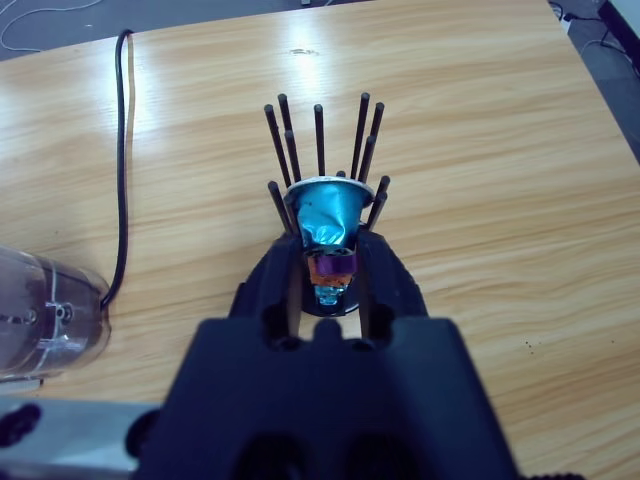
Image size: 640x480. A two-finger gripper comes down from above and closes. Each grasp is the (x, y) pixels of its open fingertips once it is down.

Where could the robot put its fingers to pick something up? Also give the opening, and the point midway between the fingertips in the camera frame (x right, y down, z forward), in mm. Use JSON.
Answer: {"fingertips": [[337, 140], [377, 146]], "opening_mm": 27, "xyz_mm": [20, -73, 197]}

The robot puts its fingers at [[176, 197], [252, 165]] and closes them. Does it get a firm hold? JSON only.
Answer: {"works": false, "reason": "misses"}

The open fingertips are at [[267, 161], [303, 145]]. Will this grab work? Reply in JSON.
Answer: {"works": true}

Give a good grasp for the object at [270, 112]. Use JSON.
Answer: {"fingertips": [[258, 160], [307, 138]]}

